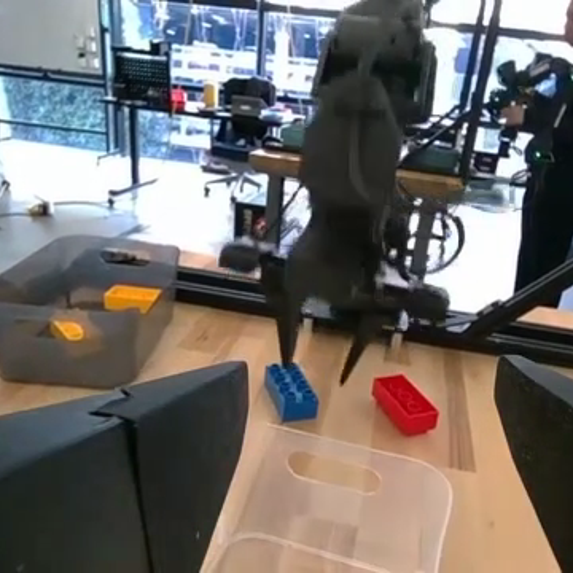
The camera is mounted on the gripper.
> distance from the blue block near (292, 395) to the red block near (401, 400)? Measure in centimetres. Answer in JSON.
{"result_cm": 10.2}
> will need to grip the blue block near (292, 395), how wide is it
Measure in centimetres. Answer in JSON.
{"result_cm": 3.4}
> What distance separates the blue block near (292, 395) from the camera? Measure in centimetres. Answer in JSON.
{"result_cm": 45.5}
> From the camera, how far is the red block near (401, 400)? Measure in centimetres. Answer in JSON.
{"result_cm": 47.3}
